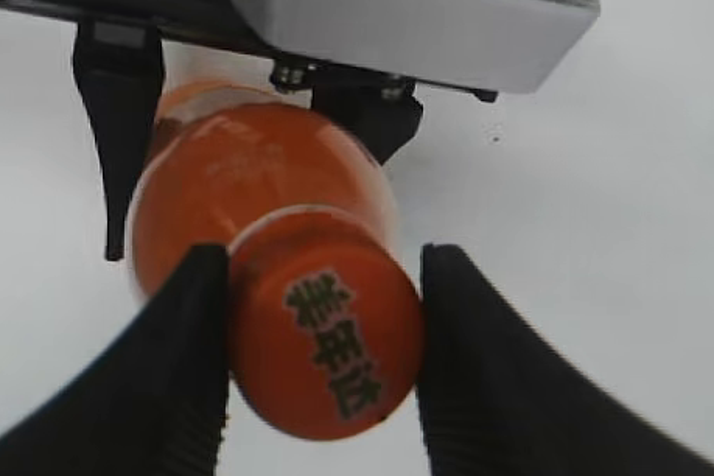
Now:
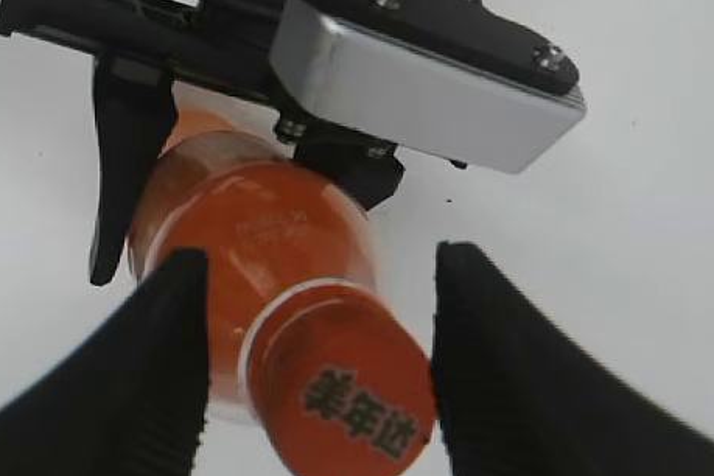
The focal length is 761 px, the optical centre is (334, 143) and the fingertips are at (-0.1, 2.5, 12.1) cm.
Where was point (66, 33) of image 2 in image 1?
[41, 3]
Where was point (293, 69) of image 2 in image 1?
out of view
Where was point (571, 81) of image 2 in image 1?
out of view
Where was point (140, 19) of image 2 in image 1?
out of view
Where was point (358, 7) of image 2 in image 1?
out of view
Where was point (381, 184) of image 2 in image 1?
[399, 127]
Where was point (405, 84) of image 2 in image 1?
[380, 6]
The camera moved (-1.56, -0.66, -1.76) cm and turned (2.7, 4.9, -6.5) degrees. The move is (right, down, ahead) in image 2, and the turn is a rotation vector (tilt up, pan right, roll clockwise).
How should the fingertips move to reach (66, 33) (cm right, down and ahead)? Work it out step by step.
In image 1: (41, 3)
Lens distortion: small
Without the rotation = (41, 3) rotated by (-2.7, -4.9, 6.5) degrees = (-17, -2)
Shift in x = -17 - 66 = -83 px
Pixels from centre = -17 - 334 = -351 px
Depth = (focal length · move right - pixels from centre · move ahead) / shift = (761 · (-1.56) - (-351) · (-1.76)) / (-83) = (-1187.16 - 617.76) / (-83) = -1804.92 / (-83) = 21.7 cm
Right of the camera = (x - centre x) · depth / focal length = (66 - 334) · 21.7 / 761 = -7.6 cm
Down from the camera = (y - centre y) · depth / focal length = (33 - 143) · 21.7 / 761 = -3.1 cm
From the fingertips = (right, down, depth) - fingertips = (-7.6, -3.1, 21.7) - (-0.1, 2.5, 12.1) = (-7.5, -5.6, 9.6) cm
Between the fingers? no
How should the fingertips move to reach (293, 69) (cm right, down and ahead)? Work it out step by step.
In image 1: out of view, so can't triangulate
Estimated depth ≈ 15.5 cm
Right of the camera = (x - centre x) · depth / focal length = (293 - 334) · 15.5 / 761 = -0.8 cm
Down from the camera = (y - centre y) · depth / focal length = (69 - 143) · 15.5 / 761 = -1.5 cm
From the fingertips = (right, down, depth) - fingertips = (-0.8, -1.5, 15.5) - (-0.1, 2.5, 12.1) = (-0.7, -4.0, 3.4) cm
Between the fingers? no
